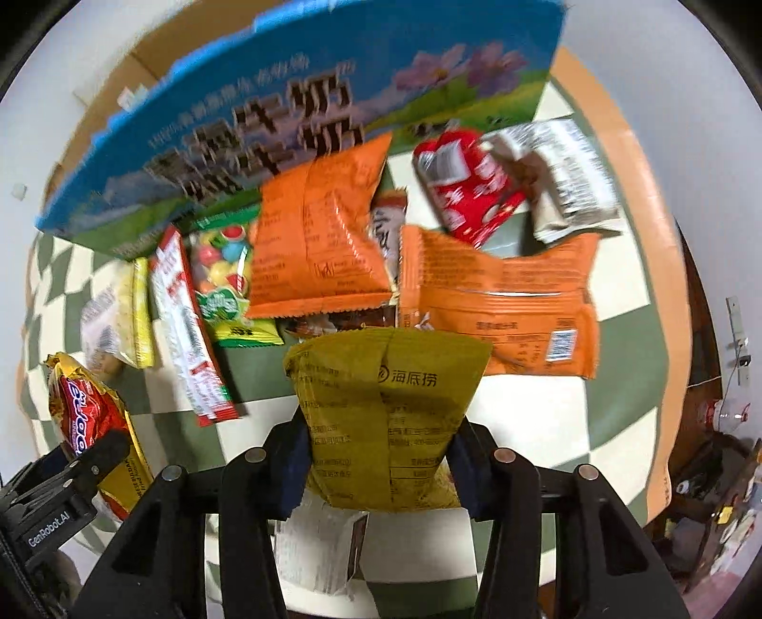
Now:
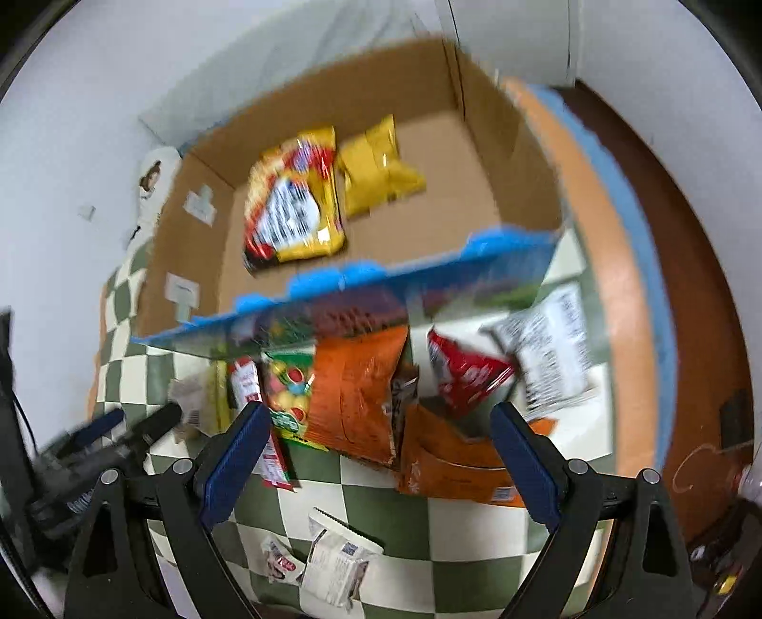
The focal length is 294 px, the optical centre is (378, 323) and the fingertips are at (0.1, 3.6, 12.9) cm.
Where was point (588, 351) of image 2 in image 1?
[605, 168]
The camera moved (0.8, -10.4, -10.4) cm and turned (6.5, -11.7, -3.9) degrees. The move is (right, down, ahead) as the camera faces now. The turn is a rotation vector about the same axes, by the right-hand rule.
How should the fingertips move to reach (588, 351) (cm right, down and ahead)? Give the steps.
Same point in image 1: (605, 168)
Lens distortion: too large to triangulate
Depth by eye ≈ 18.0 cm
Right of the camera ≈ 15.8 cm
Down from the camera ≈ 2.1 cm
Offset = (right, down, depth) - fingertips = (15.8, 2.1, 18.0) - (0.1, 3.6, 12.9) = (15.7, -1.5, 5.1) cm
Is that point where the fingertips would close? no
